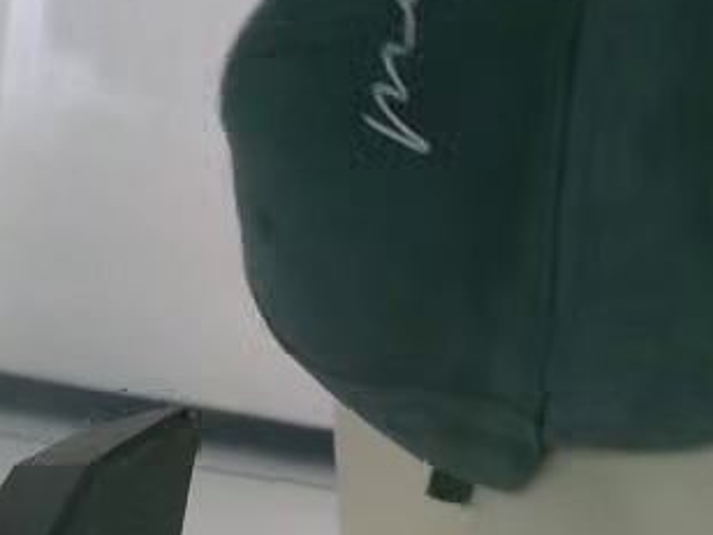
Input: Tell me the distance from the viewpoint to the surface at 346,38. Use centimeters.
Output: 23.8 cm
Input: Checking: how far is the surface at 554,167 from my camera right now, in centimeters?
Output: 21.1 cm
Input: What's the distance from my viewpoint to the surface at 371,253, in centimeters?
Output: 24.4 cm
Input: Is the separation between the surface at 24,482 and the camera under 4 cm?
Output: no
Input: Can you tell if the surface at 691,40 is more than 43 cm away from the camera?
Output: no
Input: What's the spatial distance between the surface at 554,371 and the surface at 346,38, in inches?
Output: 3.9 in
